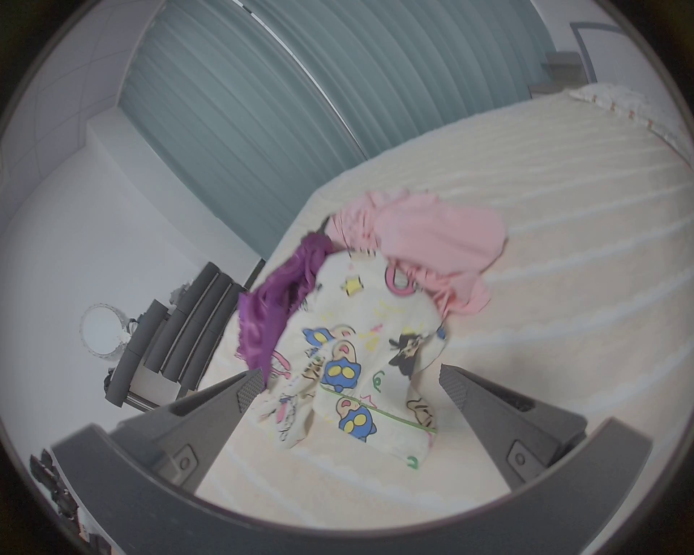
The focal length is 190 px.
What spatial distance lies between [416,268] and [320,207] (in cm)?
68.8

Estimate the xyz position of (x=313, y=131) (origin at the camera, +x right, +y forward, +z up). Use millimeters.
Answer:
(-223, 1073, 1004)

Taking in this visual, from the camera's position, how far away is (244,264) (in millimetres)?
2004

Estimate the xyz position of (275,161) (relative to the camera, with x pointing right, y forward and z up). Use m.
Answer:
(-0.557, 1.274, 0.915)

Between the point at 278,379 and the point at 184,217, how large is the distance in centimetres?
210.5

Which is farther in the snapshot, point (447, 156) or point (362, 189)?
point (362, 189)

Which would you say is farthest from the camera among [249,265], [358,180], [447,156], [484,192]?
[249,265]

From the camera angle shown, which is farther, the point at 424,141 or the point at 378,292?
the point at 424,141

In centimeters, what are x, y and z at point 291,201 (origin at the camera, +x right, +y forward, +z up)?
(-47.8, 153.6, 67.4)

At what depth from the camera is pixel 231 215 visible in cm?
175.2

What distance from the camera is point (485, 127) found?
17.91 inches

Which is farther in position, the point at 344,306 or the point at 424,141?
the point at 424,141

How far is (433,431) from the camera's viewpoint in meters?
0.125

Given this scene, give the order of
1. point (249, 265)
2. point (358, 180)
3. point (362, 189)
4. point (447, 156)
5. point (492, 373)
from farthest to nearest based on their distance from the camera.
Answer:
point (249, 265), point (358, 180), point (362, 189), point (447, 156), point (492, 373)

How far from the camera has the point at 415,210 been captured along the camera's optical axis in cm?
21.1

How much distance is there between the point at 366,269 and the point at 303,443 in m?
0.223

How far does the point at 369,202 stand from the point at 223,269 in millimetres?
1990

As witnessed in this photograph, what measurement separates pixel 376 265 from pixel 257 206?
1820 mm

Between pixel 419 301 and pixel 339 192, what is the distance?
73.0cm

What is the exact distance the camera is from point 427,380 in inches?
6.26

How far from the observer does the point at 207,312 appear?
1.545 metres

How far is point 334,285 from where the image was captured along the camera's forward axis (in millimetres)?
197

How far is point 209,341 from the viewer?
1.480m
